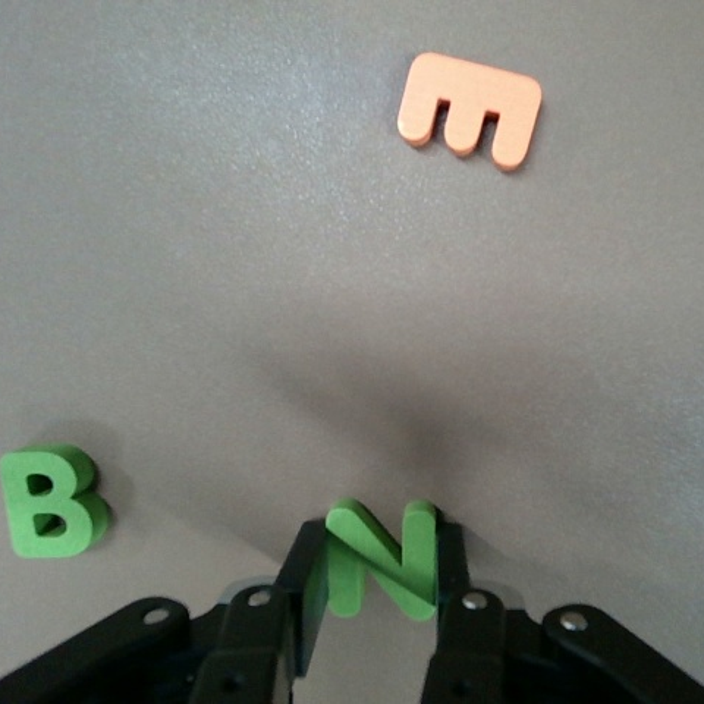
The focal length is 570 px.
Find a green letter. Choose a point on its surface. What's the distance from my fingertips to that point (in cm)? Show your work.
Where the fingertips would meet: pixel (381, 573), depth ~ 16.4 cm
Green letter: pixel (57, 519), depth ~ 16.4 cm
Ahead = object depth - fingertip depth = 16.4 - 16.4 = 0.0 cm
Right of the fingertips ~ -9.4 cm
Down from the fingertips ~ -1.5 cm
Total distance = sqrt(ahead**2 + right**2 + down**2) = sqrt(0.0**2 + (-9.4)**2 + (-1.5)**2) = 9.5 cm
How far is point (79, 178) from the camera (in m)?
0.15
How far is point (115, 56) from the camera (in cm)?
14.3
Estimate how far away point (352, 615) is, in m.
0.16
